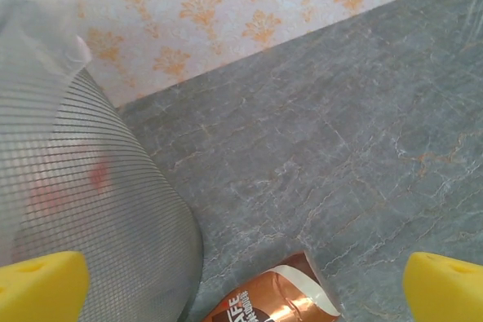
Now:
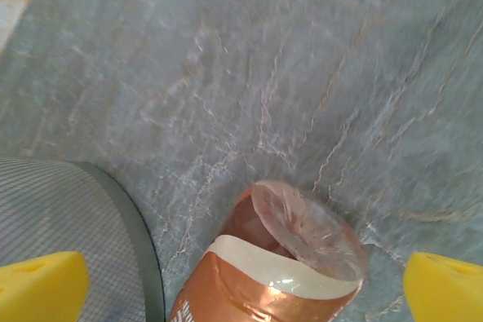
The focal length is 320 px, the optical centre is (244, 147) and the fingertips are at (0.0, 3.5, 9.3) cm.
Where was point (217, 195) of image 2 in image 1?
[260, 252]
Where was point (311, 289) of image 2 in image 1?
[323, 305]
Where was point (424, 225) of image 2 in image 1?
[370, 315]
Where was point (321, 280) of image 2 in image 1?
[328, 303]
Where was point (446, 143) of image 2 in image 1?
[394, 279]
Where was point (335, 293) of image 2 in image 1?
[331, 313]
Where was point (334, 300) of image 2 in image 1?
[329, 316]
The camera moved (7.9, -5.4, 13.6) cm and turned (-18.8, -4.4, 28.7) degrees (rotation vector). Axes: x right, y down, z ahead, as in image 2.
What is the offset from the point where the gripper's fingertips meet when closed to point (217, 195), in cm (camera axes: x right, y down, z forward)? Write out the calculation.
In image 1: (260, 252)
Lens distortion: small
Without the rotation = (260, 252) rotated by (18.8, 4.4, -28.7) degrees = (304, 122)
Parallax in x = 304 - 217 = 87 px
Pixels from centre = 304 - 244 = 60 px
Depth = (focal length · move right - pixels from centre · move ahead) / parallax = (320 · 7.9 - 60 · 13.6) / 87 = (2528 - 816) / 87 = 1712 / 87 = 19.7 cm
Right of the camera = (x - centre x) · depth / focal length = (217 - 244) · 19.7 / 320 = -1.7 cm
Down from the camera = (y - centre y) · depth / focal length = (195 - 147) · 19.7 / 320 = 3.0 cm
From the fingertips = (right, down, depth) - fingertips = (-1.7, 3.0, 19.7) - (0.0, 3.5, 9.3) = (-1.7, -0.5, 10.4) cm
Between the fingers? no
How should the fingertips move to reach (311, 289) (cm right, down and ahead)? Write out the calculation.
In image 1: (323, 305)
Lens distortion: small
Without the rotation = (323, 305) rotated by (18.8, 4.4, -28.7) degrees = (380, 137)
Parallax in y = 137 - 289 = -152 px
Pixels from centre = 137 - 147 = -10 px
Depth = (focal length · move down - pixels from centre · move ahead) / parallax = (320 · (-5.4) - (-10) · 13.6) / (-152) = (-1728 - (-136)) / (-152) = -1592 / (-152) = 10.5 cm
Right of the camera = (x - centre x) · depth / focal length = (311 - 244) · 10.5 / 320 = 2.2 cm
Down from the camera = (y - centre y) · depth / focal length = (289 - 147) · 10.5 / 320 = 4.7 cm
From the fingertips = (right, down, depth) - fingertips = (2.2, 4.7, 10.5) - (0.0, 3.5, 9.3) = (2.2, 1.2, 1.2) cm
Between the fingers? maybe
